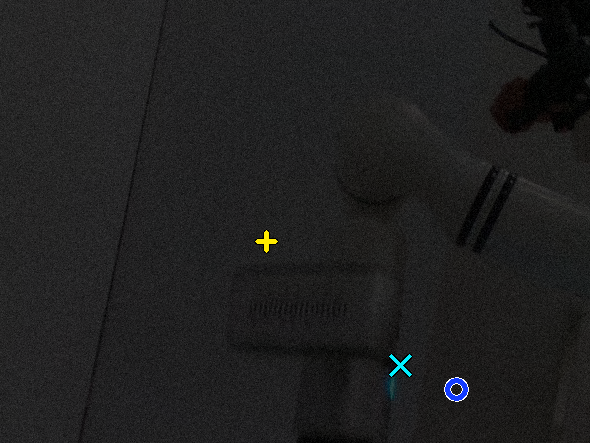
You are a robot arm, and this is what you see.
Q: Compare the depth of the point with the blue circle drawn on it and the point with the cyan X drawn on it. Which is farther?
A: The point with the blue circle drawn on it
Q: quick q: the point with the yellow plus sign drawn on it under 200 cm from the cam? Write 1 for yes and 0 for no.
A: 1
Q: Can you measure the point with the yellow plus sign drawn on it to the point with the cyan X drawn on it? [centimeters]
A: About 21.2 cm
